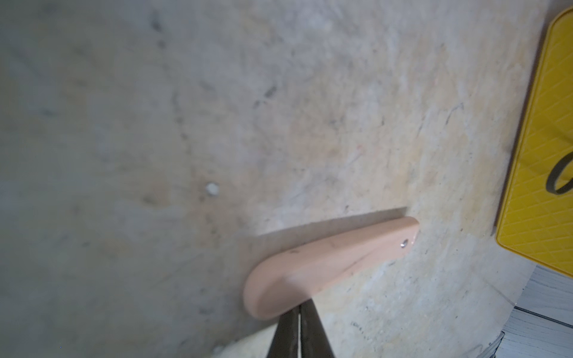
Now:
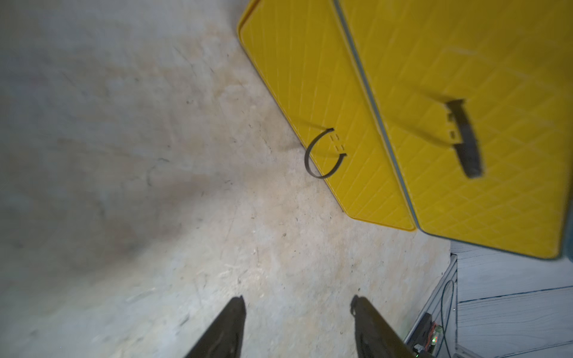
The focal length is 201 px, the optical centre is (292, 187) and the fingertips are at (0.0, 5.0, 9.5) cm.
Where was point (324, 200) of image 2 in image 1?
[490, 215]
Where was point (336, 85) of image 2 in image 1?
out of view
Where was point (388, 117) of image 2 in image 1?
out of view
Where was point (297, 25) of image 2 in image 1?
out of view
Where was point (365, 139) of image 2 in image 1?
out of view
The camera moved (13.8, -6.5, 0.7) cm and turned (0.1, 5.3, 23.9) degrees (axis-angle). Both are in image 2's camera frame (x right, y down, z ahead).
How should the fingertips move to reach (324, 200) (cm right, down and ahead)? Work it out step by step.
Match in image 1: (490, 215)
Lens distortion: small
With the camera's turn undone = (490, 215) rotated by (-0.1, -5.3, -23.9) degrees = (452, 141)
Disparity in x = 452 - 324 = 128 px
Pixels from centre = 452 - 292 = 160 px
Depth = (focal length * move right - pixels from centre * move ahead) / disparity = (201 * 13.8 - 160 * 0.7) / 128 = (2773.8 - 112) / 128 = 2661.8 / 128 = 20.8 cm
Right of the camera = (x - centre x) * depth / focal length = (324 - 292) * 20.8 / 201 = 3.3 cm
Down from the camera = (y - centre y) * depth / focal length = (200 - 187) * 20.8 / 201 = 1.3 cm
From the fingertips = (right, down, depth) - fingertips = (3.3, 1.3, 20.8) - (0.0, 5.0, 9.5) = (3.3, -3.7, 11.3) cm
Would the fingertips close on that exact spot? no
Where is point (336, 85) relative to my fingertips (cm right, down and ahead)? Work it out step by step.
Match in image 1: out of view, so can't triangulate
Estimated depth ≈ 11.8 cm
Right of the camera ≈ 2.6 cm
Down from the camera ≈ -5.7 cm
From the fingertips = (right, down, depth) - fingertips = (2.6, -5.7, 11.8) - (0.0, 5.0, 9.5) = (2.6, -10.7, 2.3) cm
Would the fingertips close on that exact spot? no
